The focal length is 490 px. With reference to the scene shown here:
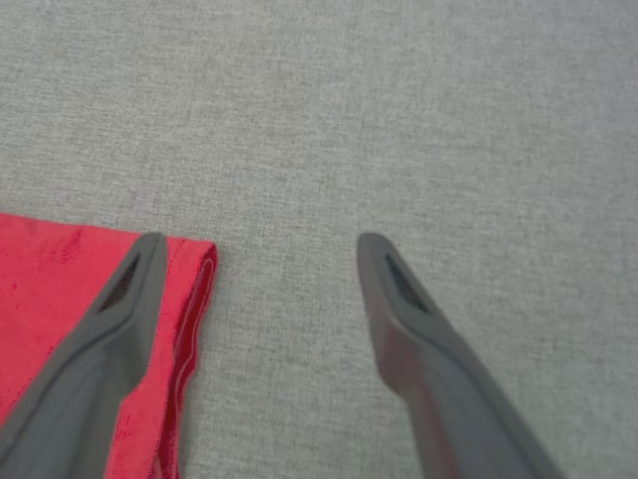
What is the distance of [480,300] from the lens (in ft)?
0.609

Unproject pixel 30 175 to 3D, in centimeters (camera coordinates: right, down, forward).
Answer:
(-12.5, -2.8, 19.5)

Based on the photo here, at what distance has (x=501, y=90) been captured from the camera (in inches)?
8.63

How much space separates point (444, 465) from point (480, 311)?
12.1 cm

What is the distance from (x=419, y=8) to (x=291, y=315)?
0.160 meters

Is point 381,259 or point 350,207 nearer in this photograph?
point 381,259

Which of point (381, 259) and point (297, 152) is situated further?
point (297, 152)

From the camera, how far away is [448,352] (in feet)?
0.263

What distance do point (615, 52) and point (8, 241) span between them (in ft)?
0.903

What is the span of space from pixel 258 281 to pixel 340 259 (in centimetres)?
3.2

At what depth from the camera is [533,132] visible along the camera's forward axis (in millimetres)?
212

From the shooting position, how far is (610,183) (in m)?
0.206

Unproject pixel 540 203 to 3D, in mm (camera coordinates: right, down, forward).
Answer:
(85, -14, 200)

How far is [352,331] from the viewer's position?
0.180 metres

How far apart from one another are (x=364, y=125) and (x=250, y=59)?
0.205ft

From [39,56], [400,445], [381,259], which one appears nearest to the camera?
[381,259]

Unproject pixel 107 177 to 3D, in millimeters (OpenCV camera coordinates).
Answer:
(-90, -27, 196)

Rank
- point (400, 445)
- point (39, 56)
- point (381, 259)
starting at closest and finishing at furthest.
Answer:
point (381, 259)
point (400, 445)
point (39, 56)

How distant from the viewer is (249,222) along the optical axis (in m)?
0.192

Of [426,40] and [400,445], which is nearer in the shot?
[400,445]

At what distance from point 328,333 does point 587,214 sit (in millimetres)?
111

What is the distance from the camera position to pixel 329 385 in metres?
0.174

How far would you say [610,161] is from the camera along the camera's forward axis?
210mm
